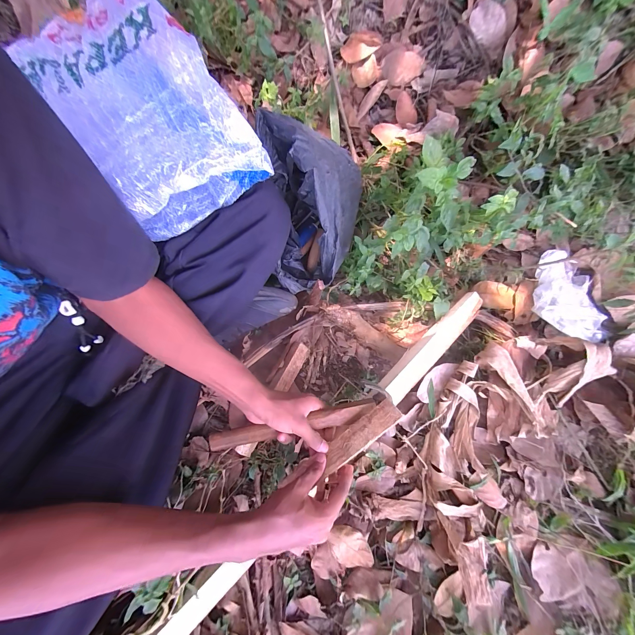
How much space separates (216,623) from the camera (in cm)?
38.4

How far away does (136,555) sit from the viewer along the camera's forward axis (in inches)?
10.09

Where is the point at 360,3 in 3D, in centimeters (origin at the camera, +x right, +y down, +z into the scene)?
(9.3, -68.7, 58.3)

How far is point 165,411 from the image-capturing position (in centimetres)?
39.2

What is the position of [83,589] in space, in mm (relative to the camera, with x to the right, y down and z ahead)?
(-208, 242, 238)

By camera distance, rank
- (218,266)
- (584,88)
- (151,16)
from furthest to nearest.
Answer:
(584,88), (218,266), (151,16)

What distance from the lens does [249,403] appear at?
36.8 cm

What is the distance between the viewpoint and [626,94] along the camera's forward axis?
59.5 cm

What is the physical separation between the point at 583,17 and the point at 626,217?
1.369 feet

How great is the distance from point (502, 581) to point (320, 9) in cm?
110.0

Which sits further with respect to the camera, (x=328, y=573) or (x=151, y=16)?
(x=328, y=573)

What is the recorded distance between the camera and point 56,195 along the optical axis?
0.214 m

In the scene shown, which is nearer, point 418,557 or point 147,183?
point 147,183

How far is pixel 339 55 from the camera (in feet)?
1.941

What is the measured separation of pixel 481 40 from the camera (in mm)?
612

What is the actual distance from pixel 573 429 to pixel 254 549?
58.3 cm

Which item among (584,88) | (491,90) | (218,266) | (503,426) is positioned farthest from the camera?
(584,88)

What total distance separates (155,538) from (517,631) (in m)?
0.564

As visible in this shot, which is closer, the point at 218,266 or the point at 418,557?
the point at 218,266

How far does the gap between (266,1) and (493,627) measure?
122.4 centimetres

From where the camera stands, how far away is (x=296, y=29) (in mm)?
568

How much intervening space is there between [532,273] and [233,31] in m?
0.771

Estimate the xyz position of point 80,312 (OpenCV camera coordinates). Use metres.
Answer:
(-0.334, -0.008, 0.375)
